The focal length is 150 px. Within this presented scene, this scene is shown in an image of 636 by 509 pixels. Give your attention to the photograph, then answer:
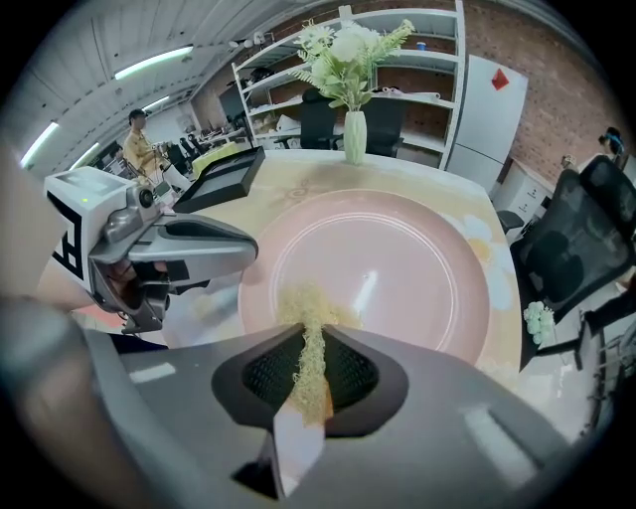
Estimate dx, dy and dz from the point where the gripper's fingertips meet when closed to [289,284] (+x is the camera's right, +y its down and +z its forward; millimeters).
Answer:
(-20, -16, 51)

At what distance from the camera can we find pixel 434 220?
6.38 inches

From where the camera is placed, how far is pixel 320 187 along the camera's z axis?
293 mm

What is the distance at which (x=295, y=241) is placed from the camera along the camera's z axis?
7.45 inches

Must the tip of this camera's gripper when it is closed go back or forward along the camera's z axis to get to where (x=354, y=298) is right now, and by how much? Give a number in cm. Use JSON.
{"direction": "forward", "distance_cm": 3.7}

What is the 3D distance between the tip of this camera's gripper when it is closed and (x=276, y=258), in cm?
8.5

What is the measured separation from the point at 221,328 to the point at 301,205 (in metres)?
0.182

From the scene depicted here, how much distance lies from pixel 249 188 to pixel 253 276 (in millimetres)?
278

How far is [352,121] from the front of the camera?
0.888 feet

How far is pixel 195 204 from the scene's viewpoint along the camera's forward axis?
12.17 inches

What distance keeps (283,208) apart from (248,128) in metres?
3.501

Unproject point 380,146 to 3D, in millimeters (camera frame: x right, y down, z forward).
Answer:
(587, -928, 1122)

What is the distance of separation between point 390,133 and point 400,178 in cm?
120.8

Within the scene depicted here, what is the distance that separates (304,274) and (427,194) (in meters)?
0.283

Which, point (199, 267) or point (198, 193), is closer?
point (199, 267)

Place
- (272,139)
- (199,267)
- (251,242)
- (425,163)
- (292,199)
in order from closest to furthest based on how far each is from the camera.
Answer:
(199,267), (251,242), (292,199), (425,163), (272,139)

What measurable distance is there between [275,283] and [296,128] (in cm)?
252.6

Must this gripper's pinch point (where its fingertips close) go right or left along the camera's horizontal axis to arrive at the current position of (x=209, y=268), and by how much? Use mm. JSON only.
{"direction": "left", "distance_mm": 77}

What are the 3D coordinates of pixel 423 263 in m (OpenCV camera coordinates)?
(0.127, 0.016, 0.151)

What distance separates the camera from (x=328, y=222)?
206 millimetres

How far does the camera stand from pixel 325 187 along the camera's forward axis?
291mm

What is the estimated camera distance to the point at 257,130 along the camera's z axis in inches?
86.79

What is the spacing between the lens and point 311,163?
383 millimetres

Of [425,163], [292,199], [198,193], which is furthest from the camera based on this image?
[425,163]

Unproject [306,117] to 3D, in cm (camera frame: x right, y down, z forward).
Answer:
(-8.5, -144.0, 131.4)

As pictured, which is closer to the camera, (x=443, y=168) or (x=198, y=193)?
(x=198, y=193)

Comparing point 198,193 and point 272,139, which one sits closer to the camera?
point 198,193
